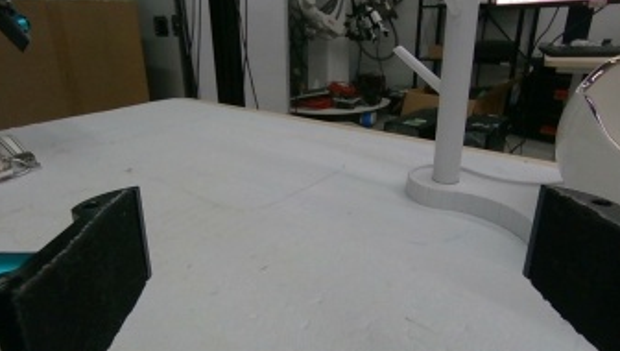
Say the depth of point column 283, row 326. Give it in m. 0.19 meters.
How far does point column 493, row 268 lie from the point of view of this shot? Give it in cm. 23 centimeters.
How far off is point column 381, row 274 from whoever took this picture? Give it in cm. 22 centimeters.
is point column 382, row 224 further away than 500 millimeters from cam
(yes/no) No.
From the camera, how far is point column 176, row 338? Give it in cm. 18 centimeters.
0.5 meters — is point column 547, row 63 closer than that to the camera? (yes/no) No.
